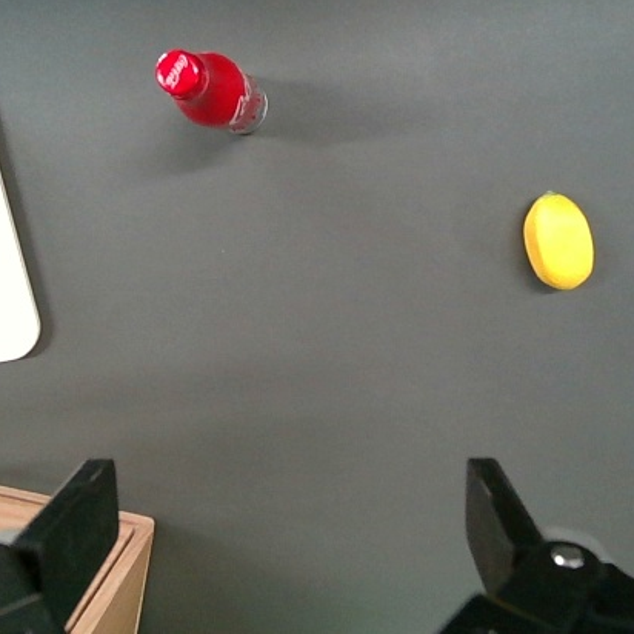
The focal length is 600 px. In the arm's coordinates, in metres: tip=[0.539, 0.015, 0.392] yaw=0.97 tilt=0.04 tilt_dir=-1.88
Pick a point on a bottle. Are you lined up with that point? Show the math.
Bottle: at (208, 86)
Spot straight below the gripper: (329, 264)
Error right in the picture ≈ -0.072 m
Error up in the picture ≈ 0.137 m
Picture right, in the arm's axes = (cos(yaw), sin(yaw)) = (cos(0.97), sin(0.97)) = (0.565, 0.825)
Picture up, in the arm's axes = (-sin(yaw), cos(yaw)) = (-0.825, 0.565)
Move = error right × picture right + error up × picture up = -0.072 × (0.565, 0.825) + 0.137 × (-0.825, 0.565) = (-0.154, 0.018) m
New position = tip + move = (0.539, 0.015) + (-0.154, 0.018) = (0.385, 0.033) m
Length of the move = √((-0.154)² + 0.018²) = 0.155 m
Lined up (within 0.02 m)? 0.155 ≥ 0.02, so no
